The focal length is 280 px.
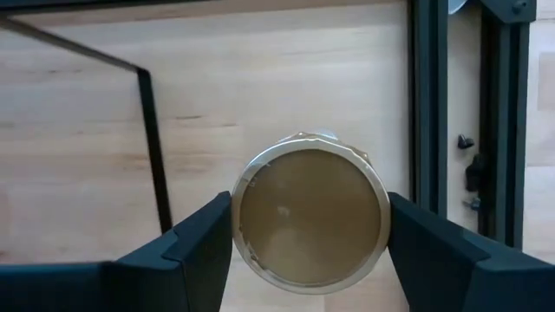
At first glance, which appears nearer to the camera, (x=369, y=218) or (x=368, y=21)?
(x=369, y=218)

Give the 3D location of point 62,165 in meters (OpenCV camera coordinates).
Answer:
(-0.190, 0.008, 0.240)

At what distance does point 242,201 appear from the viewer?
96 mm

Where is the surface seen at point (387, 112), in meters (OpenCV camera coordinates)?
(0.084, -0.036, 0.223)

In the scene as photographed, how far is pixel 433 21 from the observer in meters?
0.201

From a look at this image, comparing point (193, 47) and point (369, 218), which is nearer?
point (369, 218)

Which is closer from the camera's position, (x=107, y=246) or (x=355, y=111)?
(x=355, y=111)

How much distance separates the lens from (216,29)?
224 mm

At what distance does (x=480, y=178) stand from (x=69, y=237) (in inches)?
13.68

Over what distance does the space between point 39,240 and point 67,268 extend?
0.291m

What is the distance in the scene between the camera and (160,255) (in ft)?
0.197

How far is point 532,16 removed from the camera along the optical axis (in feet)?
0.629

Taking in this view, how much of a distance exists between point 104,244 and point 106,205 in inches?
1.39

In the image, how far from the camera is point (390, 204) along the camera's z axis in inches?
3.68

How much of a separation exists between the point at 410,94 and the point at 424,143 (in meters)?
0.041

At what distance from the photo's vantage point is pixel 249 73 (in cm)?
22.6

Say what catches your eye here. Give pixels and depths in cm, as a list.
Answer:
- tan-topped spice jar (310, 220): 9.6 cm

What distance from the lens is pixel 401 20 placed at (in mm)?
216
